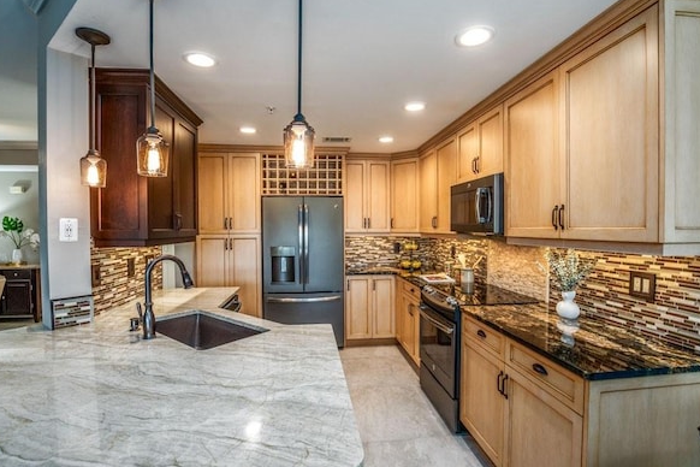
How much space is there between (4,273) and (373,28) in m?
6.26

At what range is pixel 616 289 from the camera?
1.86 m

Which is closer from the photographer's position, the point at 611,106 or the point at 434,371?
the point at 611,106

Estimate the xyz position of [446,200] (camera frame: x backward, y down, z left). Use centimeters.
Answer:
(-336, -31, -91)

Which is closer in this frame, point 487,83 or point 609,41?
point 609,41

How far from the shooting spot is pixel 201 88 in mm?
2355

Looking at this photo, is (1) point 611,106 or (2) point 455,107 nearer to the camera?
(1) point 611,106

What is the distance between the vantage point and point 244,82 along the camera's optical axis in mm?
2265

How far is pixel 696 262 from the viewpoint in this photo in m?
1.47

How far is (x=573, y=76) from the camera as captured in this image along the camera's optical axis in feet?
5.78

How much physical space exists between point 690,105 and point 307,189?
3.25 metres

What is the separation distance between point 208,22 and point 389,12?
2.62 ft

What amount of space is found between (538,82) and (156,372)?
2.31m

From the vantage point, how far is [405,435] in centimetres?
244

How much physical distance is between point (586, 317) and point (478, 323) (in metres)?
0.60

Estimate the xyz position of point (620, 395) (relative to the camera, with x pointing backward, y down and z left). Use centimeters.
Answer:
(-131, 60, -100)

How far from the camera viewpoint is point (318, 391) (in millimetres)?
1129

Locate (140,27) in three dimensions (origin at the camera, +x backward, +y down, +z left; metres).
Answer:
(-1.65, -0.94, 0.95)

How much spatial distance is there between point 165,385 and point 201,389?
0.13m

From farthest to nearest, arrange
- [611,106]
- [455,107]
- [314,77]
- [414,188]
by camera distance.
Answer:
1. [414,188]
2. [455,107]
3. [314,77]
4. [611,106]

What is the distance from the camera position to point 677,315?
1537 millimetres

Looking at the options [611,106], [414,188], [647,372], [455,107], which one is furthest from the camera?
[414,188]

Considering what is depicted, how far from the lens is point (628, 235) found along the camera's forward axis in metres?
1.46
